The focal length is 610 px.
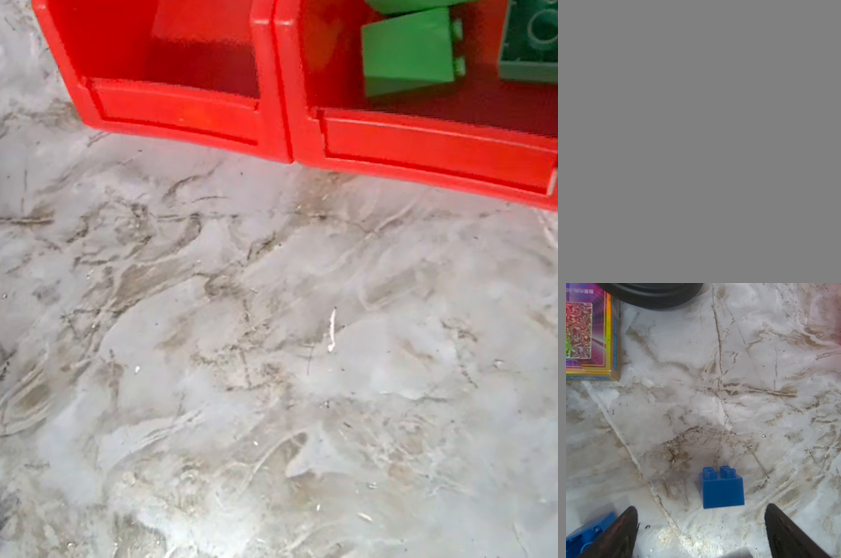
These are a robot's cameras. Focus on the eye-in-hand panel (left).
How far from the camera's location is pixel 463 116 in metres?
0.27

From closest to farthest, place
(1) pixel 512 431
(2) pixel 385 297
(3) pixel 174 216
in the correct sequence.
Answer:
(1) pixel 512 431, (2) pixel 385 297, (3) pixel 174 216

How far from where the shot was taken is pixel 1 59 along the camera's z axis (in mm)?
376

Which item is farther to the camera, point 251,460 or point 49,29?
point 251,460

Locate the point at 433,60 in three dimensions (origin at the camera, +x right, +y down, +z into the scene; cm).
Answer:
(6.5, -8.8, 26.1)

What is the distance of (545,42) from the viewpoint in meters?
0.24

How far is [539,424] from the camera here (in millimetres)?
259

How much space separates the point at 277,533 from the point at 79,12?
0.25m

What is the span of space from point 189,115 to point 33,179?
0.13 metres

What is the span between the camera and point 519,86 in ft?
0.86

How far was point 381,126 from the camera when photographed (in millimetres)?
242

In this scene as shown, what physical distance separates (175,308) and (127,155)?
8.7cm

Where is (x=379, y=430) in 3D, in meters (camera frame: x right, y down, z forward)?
(0.045, 0.064, 0.282)

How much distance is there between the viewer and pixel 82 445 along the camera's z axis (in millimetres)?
341

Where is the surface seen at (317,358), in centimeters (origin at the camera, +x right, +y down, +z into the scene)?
(1.7, 3.5, 29.4)

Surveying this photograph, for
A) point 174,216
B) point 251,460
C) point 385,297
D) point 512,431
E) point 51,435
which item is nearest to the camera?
point 512,431

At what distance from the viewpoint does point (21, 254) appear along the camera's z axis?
0.36 m

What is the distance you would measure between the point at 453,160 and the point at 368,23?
0.270ft

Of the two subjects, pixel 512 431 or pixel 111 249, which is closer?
pixel 512 431

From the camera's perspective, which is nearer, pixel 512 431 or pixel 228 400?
pixel 512 431

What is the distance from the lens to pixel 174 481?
0.32m

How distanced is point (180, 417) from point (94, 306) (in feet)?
0.26

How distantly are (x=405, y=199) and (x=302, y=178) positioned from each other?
0.168 feet
